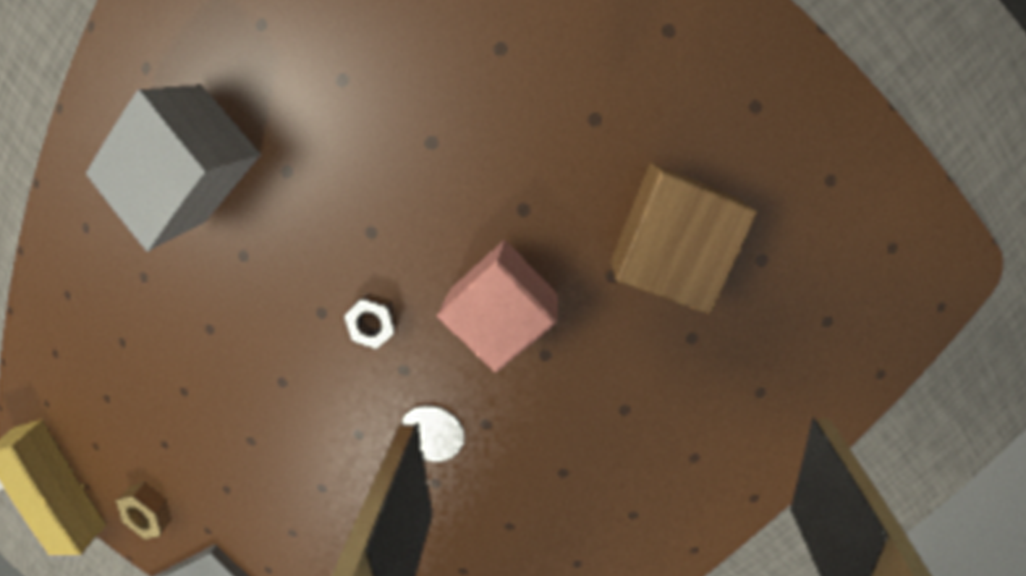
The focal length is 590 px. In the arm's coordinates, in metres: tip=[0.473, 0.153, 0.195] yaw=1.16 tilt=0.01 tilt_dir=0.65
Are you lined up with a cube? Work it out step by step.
Cube: at (501, 307)
Spot straight below the gripper: (594, 299)
Error right in the image ~ -0.030 m
Error up in the image ~ 0.008 m
Image right, in the arm's axes = (cos(yaw), sin(yaw)) = (cos(1.16), sin(1.16)) = (0.399, 0.917)
Image up, in the arm's axes = (-sin(yaw), cos(yaw)) = (-0.917, 0.399)
Move = error right * image right + error up * image up = -0.030 * (0.399, 0.917) + 0.008 * (-0.917, 0.399) = (-0.019, -0.024) m
Goal = tip + move = (0.473, 0.153) + (-0.019, -0.024) = (0.454, 0.129) m
Length of the move = sqrt((-0.019)**2 + (-0.024)**2) = 0.031 m
Lined up (within 0.02 m)? 0.031 >= 0.02, so no
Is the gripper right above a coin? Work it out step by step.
Coin: at (438, 430)
Spot straight below the gripper: (594, 299)
Error right in the image ~ -0.060 m
Error up in the image ~ -0.053 m
Image right, in the arm's axes = (cos(yaw), sin(yaw)) = (cos(1.16), sin(1.16)) = (0.399, 0.917)
Image up, in the arm's axes = (-sin(yaw), cos(yaw)) = (-0.917, 0.399)
Move = error right * image right + error up * image up = -0.060 * (0.399, 0.917) + (-0.053) * (-0.917, 0.399) = (0.025, -0.076) m
Goal = tip + move = (0.473, 0.153) + (0.025, -0.076) = (0.498, 0.077) m
Length of the move = sqrt(0.025**2 + (-0.076)**2) = 0.080 m
Lined up (within 0.02 m)? 0.080 >= 0.02, so no
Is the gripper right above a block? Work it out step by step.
Block: at (681, 239)
Spot straight below the gripper: (594, 299)
Error right in the image ~ 0.025 m
Error up in the image ~ 0.028 m
Image right, in the arm's axes = (cos(yaw), sin(yaw)) = (cos(1.16), sin(1.16)) = (0.399, 0.917)
Image up, in the arm's axes = (-sin(yaw), cos(yaw)) = (-0.917, 0.399)
Move = error right * image right + error up * image up = 0.025 * (0.399, 0.917) + 0.028 * (-0.917, 0.399) = (-0.016, 0.034) m
Goal = tip + move = (0.473, 0.153) + (-0.016, 0.034) = (0.457, 0.187) m
Length of the move = sqrt((-0.016)**2 + 0.034**2) = 0.038 m
Lined up (within 0.02 m)? 0.038 >= 0.02, so no
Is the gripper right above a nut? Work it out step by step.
Nut: at (365, 328)
Spot straight below the gripper: (594, 299)
Error right in the image ~ -0.083 m
Error up in the image ~ -0.009 m
Image right, in the arm's axes = (cos(yaw), sin(yaw)) = (cos(1.16), sin(1.16)) = (0.399, 0.917)
Image up, in the arm's axes = (-sin(yaw), cos(yaw)) = (-0.917, 0.399)
Move = error right * image right + error up * image up = -0.083 * (0.399, 0.917) + (-0.009) * (-0.917, 0.399) = (-0.025, -0.080) m
Goal = tip + move = (0.473, 0.153) + (-0.025, -0.080) = (0.448, 0.073) m
Length of the move = sqrt((-0.025)**2 + (-0.080)**2) = 0.084 m
Lined up (within 0.02 m)? 0.084 >= 0.02, so no
